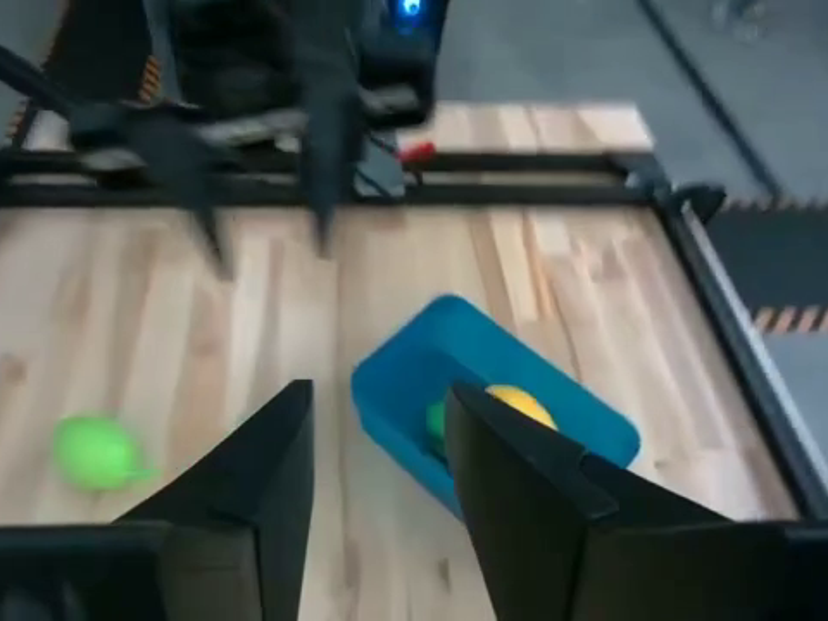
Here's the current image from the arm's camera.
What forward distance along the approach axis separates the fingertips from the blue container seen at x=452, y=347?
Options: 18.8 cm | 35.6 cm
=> 35.6 cm
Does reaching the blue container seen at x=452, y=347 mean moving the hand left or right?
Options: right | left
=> right
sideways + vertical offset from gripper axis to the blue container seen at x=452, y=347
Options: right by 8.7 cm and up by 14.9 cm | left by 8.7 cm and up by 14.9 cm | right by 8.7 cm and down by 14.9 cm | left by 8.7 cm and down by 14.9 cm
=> right by 8.7 cm and down by 14.9 cm
